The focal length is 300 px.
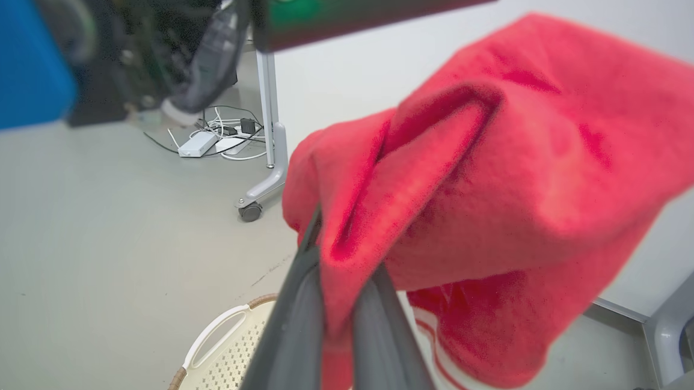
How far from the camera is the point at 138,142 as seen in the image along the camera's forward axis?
1265 millimetres

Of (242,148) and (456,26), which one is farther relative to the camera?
(242,148)

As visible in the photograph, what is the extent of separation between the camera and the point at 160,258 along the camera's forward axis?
2.408 feet

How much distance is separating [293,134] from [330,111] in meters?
0.161

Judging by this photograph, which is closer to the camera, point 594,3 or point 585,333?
point 594,3

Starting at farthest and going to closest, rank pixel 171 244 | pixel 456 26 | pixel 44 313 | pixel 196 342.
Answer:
pixel 171 244 → pixel 44 313 → pixel 456 26 → pixel 196 342

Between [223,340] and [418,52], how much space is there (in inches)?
24.02

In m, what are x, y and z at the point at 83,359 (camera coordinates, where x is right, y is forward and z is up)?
(-0.492, 0.516, -0.307)

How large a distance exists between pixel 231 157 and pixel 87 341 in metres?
0.786

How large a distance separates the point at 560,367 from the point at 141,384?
776mm

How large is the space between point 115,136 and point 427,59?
4.675 feet

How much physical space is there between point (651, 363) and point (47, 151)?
79.34 inches

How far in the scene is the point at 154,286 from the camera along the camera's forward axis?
66.4cm

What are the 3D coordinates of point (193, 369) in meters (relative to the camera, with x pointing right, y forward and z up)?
(-0.209, 0.391, -0.238)

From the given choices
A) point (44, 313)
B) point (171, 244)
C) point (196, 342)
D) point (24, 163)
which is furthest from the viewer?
point (24, 163)

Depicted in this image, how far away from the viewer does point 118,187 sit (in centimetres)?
97.9

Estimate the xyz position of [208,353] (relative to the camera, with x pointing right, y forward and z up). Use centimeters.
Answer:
(-19.8, 41.4, -22.7)

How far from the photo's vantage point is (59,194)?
930mm

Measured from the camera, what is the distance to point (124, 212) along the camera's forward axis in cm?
87.3

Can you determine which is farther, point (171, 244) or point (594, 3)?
point (171, 244)

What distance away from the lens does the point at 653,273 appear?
52.8 cm

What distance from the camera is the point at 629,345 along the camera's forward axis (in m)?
0.602

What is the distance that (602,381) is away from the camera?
21.27 inches
